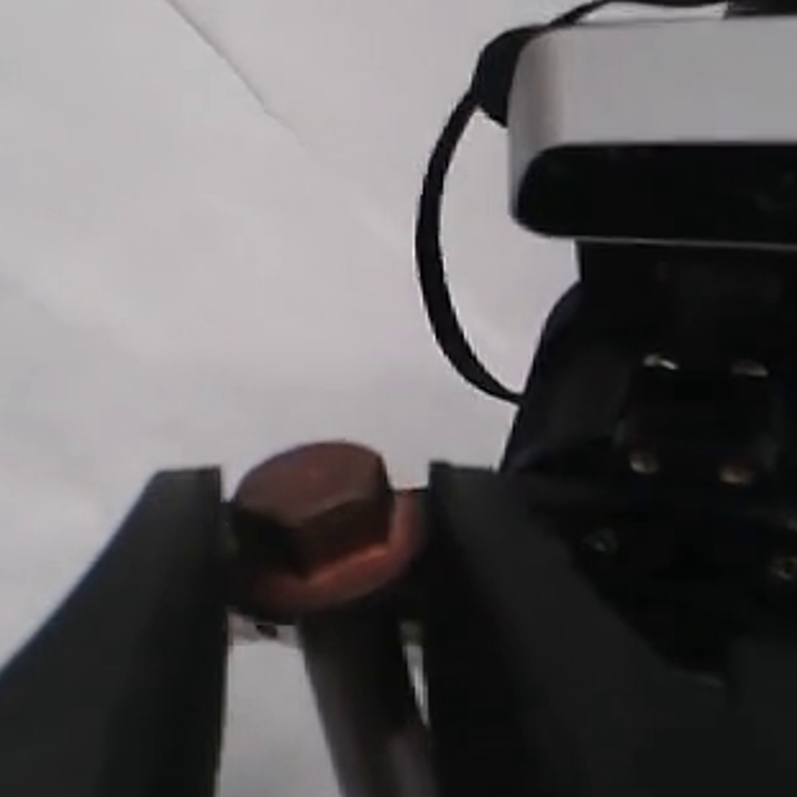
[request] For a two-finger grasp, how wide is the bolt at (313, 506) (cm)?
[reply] 1.4
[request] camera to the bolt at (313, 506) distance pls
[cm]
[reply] 10.7
